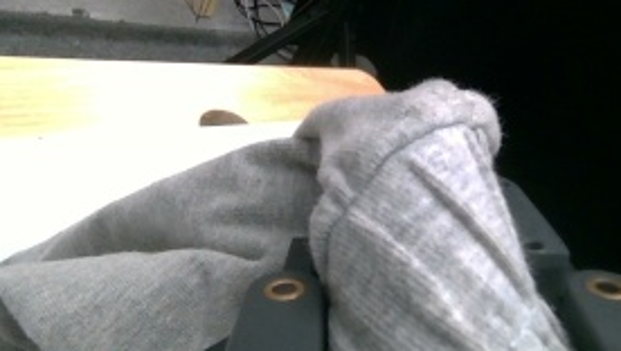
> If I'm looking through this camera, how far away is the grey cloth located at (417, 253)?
0.070 m
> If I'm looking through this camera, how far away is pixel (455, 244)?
0.070 m
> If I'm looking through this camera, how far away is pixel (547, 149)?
1.167 m
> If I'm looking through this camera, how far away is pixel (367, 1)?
1.440 m
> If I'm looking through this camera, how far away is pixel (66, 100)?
0.369 m
